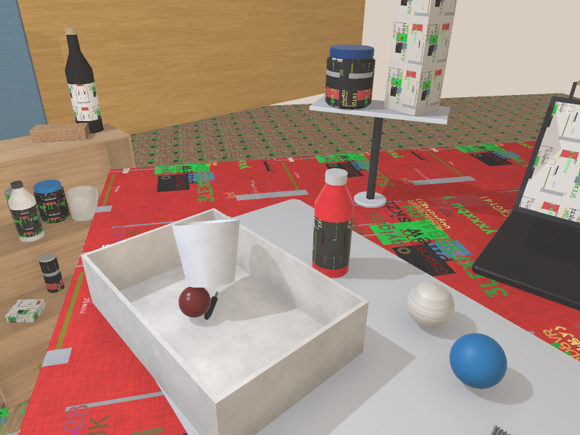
| Euclidean the jar at (349, 76)–pixel (58, 169) (mm) | 1120 |
| foreground pick, the ball at (478, 360) vs the cup at (208, 251) | ball |
| camera depth of the jar at (349, 76) (mm) | 743 |
| pixel (306, 336) distance from lens (mm) | 542 |
| measured distance the ball at (478, 360) to the cup at (208, 251) (mm) | 317 |
